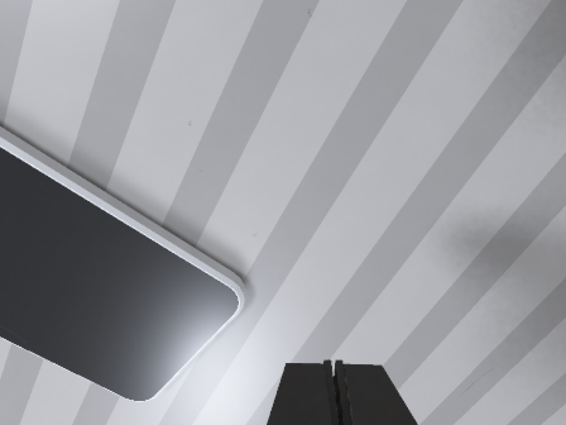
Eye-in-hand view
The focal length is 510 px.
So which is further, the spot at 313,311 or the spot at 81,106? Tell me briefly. The spot at 313,311 is further away.
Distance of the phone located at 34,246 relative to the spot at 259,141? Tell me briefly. They're about 0.08m apart.
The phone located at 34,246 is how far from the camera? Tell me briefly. Roughly 0.17m from the viewpoint.
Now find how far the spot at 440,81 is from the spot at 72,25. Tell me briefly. Estimated: 0.11m.
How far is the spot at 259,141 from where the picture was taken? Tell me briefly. The camera is 0.16m from the spot at 259,141.
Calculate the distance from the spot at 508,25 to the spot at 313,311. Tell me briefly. 0.11m or so.
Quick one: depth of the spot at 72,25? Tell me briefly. Roughly 0.15m from the viewpoint.
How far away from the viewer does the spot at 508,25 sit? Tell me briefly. Close to 0.15m.
